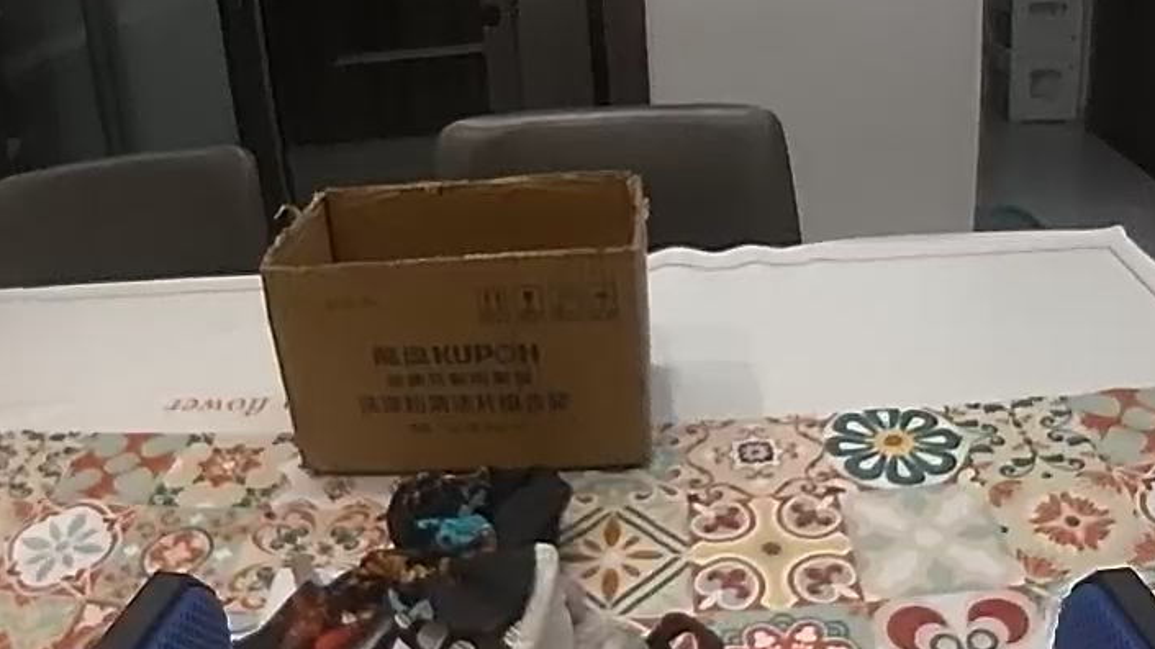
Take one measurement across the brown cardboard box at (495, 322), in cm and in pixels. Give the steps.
Physical size: about 23.0 cm
Endpoints: (272, 327), (647, 319)
Size in the image = sqrt((647 - 272)^2 + (327 - 319)^2) = 375 px
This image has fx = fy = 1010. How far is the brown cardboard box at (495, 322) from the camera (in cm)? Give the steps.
Distance from the camera = focal length * physical size / size in the image = 1010 * 23.0 / 375 = 61.9 cm
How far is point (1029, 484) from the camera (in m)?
0.588
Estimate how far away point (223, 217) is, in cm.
100.1
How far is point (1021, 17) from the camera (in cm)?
356.0
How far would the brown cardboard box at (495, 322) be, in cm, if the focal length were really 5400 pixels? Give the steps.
Distance from the camera = focal length * physical size / size in the image = 5400 * 23.0 / 375 = 331.2 cm
